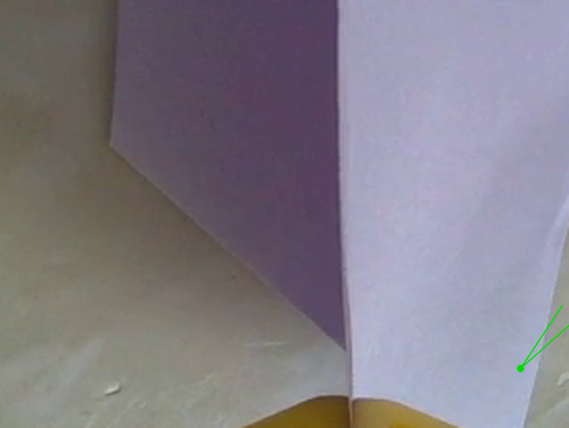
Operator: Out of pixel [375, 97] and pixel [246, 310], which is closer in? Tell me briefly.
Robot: Between pixel [375, 97] and pixel [246, 310], the lens is nearest to pixel [375, 97].
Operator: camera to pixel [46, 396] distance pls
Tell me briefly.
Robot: From the viewpoint of this photo, pixel [46, 396] is 4.4 in away.
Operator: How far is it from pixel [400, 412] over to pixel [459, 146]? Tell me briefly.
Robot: From pixel [400, 412] to pixel [459, 146] it is 1.8 in.
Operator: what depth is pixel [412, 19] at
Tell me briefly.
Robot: The range from the camera to pixel [412, 19] is 3.9 in.
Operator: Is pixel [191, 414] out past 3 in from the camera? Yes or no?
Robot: Yes.
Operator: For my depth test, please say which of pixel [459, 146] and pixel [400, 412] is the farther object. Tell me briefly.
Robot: For pixel [459, 146] versus pixel [400, 412], the deeper object is pixel [459, 146].
